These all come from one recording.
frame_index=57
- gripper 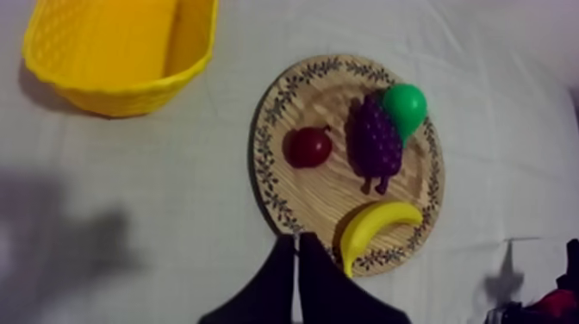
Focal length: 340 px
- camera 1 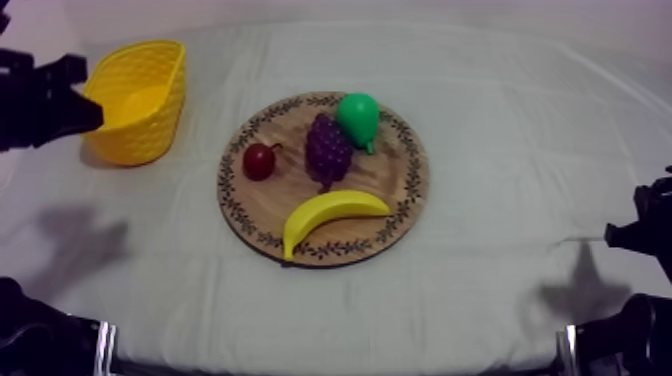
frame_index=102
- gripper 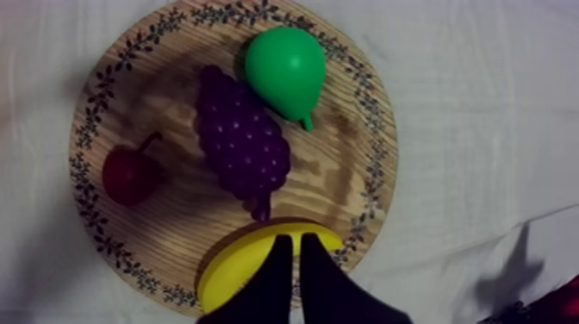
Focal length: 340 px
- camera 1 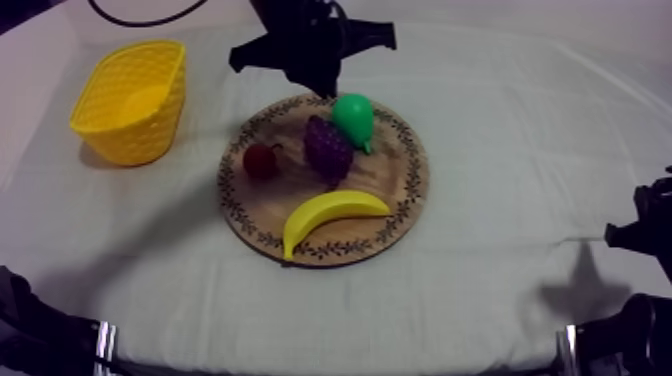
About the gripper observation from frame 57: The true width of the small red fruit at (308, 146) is 5.5 cm.
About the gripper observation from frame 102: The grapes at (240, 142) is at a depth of 25.9 cm.
